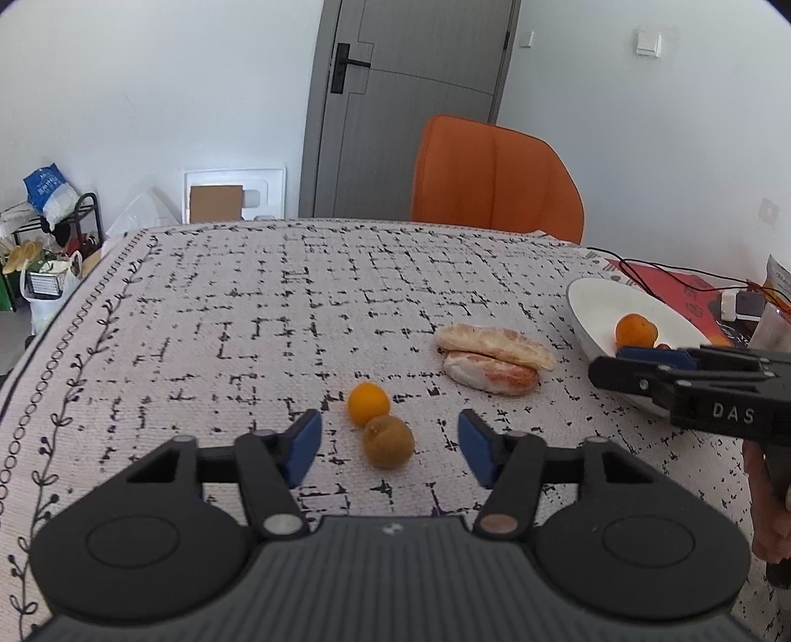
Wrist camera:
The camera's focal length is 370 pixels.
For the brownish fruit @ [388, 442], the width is 2.6 cm.
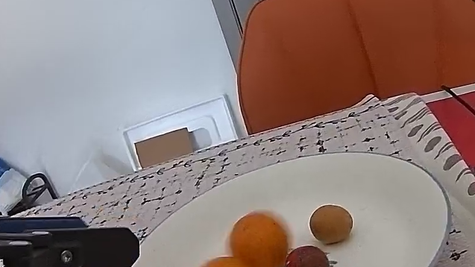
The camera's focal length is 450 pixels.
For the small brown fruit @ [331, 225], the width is 2.7 cm.
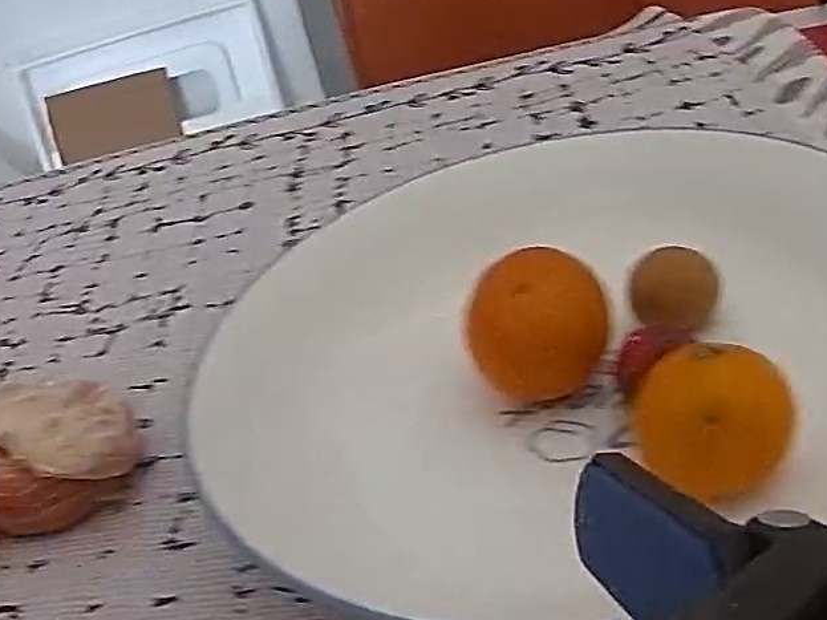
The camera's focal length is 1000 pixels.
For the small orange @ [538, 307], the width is 3.8 cm.
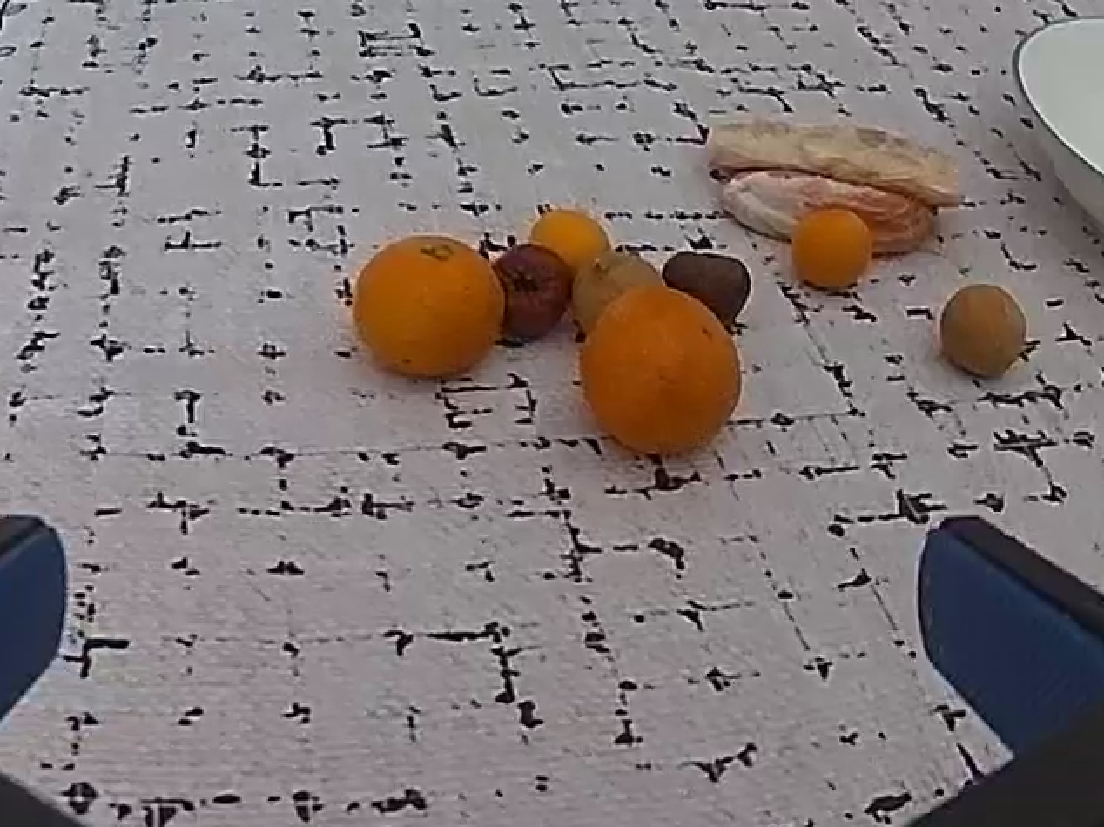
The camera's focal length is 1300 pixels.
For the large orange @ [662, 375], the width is 4.0 cm.
